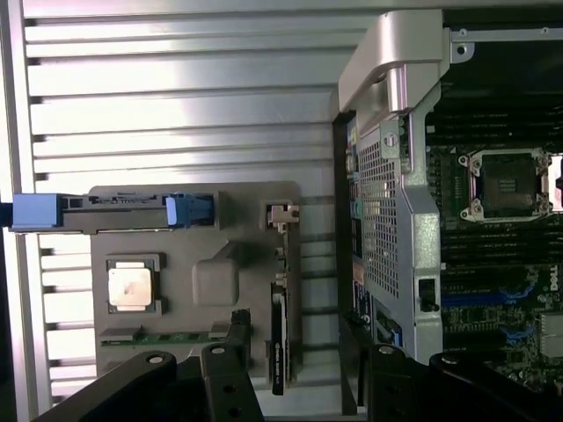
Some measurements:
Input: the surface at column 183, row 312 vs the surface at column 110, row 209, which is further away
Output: surface at column 183, row 312
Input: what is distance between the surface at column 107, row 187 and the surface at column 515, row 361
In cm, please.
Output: 46.7
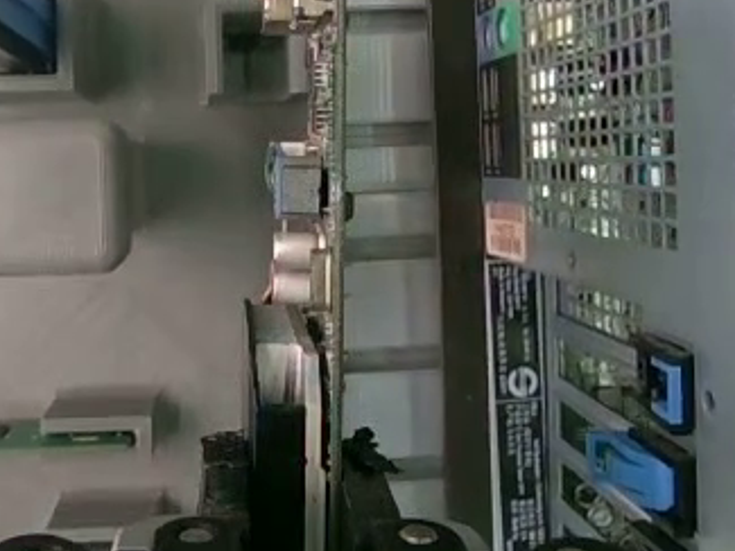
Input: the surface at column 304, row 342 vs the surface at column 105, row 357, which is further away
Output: surface at column 105, row 357
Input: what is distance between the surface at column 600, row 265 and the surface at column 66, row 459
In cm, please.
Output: 19.0
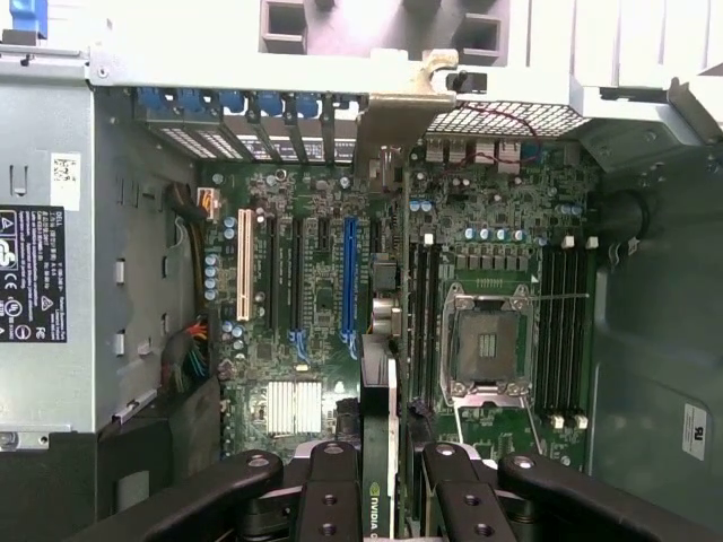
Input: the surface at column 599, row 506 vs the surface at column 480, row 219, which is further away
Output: surface at column 480, row 219
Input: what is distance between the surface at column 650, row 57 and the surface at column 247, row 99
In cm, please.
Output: 35.8
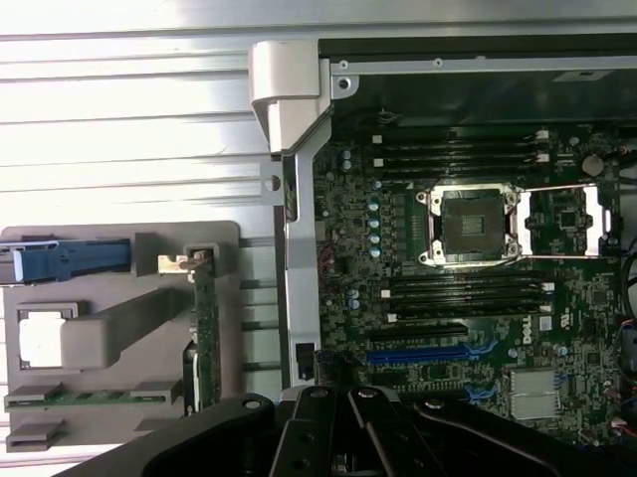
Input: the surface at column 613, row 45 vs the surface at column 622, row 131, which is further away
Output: surface at column 622, row 131
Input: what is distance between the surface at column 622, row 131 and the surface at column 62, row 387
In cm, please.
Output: 57.8
